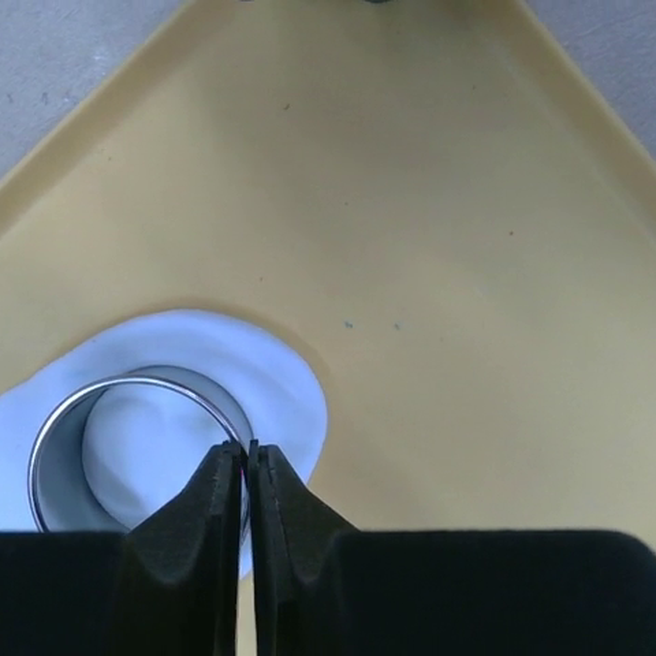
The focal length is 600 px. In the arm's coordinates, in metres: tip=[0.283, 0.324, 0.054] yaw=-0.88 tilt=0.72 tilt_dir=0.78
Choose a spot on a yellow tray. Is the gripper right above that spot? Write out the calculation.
Yellow tray: at (350, 171)
Where the gripper would land: (256, 411)
Gap right in the picture ≈ 0.027 m
Gap up in the picture ≈ 0.072 m
Picture right, in the arm's axes = (cos(yaw), sin(yaw)) = (cos(-0.88), sin(-0.88)) = (0.637, -0.771)
Picture up, in the arm's axes = (-sin(yaw), cos(yaw)) = (0.771, 0.637)
Move = gap right × picture right + gap up × picture up = 0.027 × (0.637, -0.771) + 0.072 × (0.771, 0.637) = (0.073, 0.025) m
Goal = tip + move = (0.283, 0.324) + (0.073, 0.025) = (0.356, 0.349) m
Length of the move = √(0.073² + 0.025²) = 0.077 m
Lined up (within 0.02 m)? 0.077 ≥ 0.02, so no
